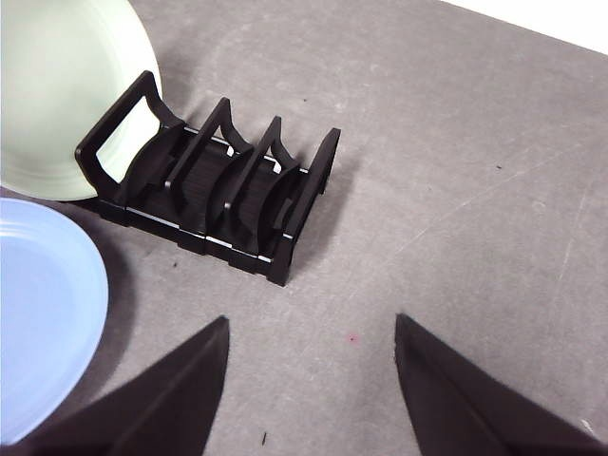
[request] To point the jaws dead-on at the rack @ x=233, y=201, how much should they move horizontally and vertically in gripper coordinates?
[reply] Shift 5.7 centimeters left and 2.3 centimeters down.
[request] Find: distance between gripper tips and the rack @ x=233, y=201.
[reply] The gap is 20.2 centimeters.
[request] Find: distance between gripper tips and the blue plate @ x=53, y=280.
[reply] The gap is 28.7 centimeters.
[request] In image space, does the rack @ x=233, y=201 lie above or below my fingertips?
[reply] The rack @ x=233, y=201 appears above the fingertips in the image.
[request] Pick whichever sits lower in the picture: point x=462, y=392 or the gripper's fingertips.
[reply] In the picture, point x=462, y=392 appears lower than the gripper's fingertips.
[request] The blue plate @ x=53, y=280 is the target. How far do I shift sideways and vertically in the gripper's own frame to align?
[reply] It's 19.8 centimeters left and 8.6 centimeters down.
